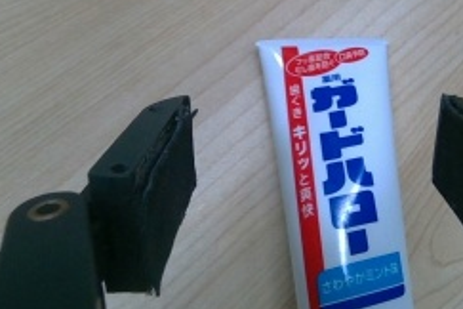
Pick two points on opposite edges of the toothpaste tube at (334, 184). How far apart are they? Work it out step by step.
Real size ≈ 4.5 cm
Edges: (282, 190), (398, 178)
Apparent size = √((398 - 282)² + (190 - 178)²) = 117 px
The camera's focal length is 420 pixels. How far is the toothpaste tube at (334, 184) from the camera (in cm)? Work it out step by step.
Distance = focal length × real size / apparent size = 420 × 4.5 / 117 = 16.2 cm
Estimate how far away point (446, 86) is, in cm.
19.7
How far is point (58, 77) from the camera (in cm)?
19.0
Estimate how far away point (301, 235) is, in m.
0.149
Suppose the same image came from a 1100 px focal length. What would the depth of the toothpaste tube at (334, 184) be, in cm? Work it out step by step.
Distance = focal length × real size / apparent size = 1100 × 4.5 / 117 = 42.3 cm
